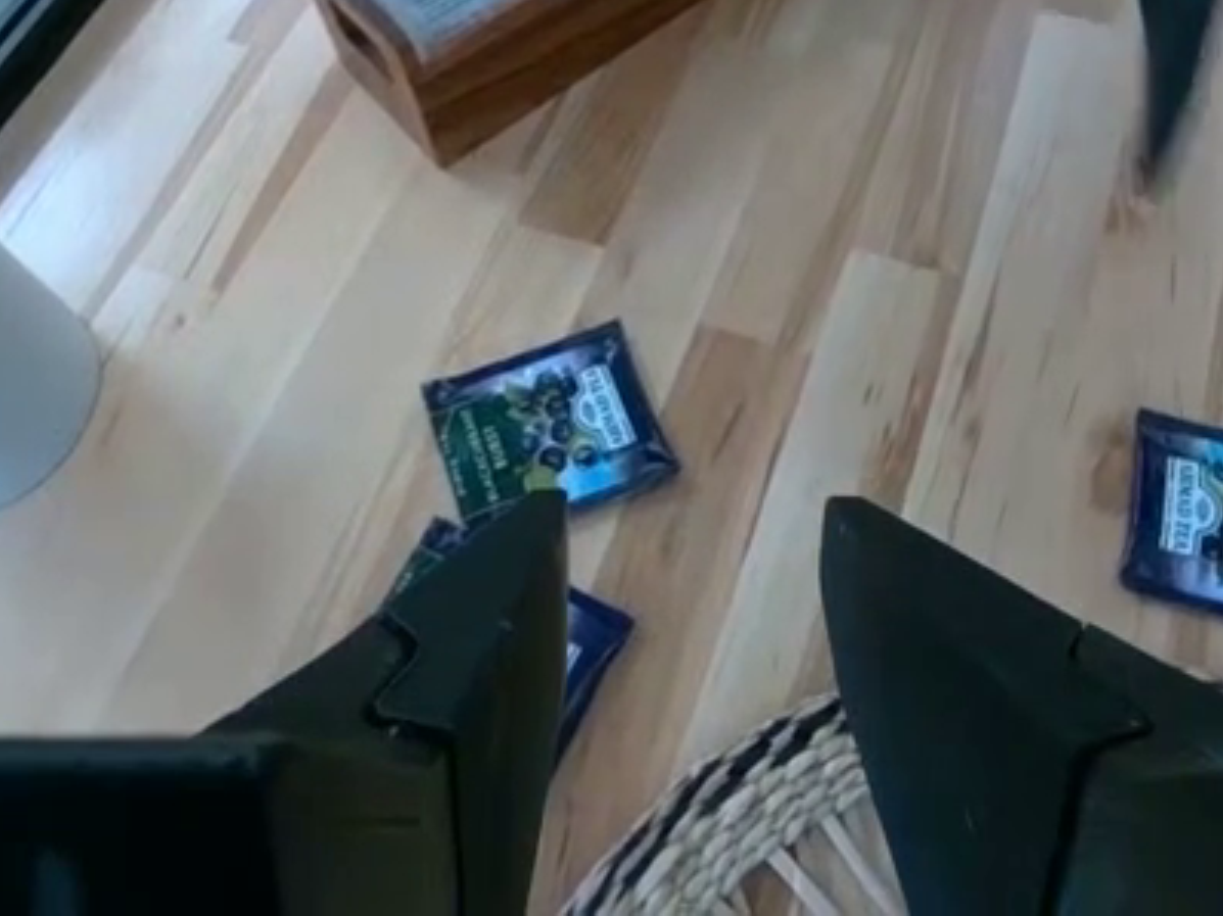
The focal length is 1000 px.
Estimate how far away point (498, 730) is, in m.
0.068
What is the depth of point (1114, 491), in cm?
33.1
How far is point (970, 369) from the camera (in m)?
0.355
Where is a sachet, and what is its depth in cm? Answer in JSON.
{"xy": [550, 415], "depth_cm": 35.2}
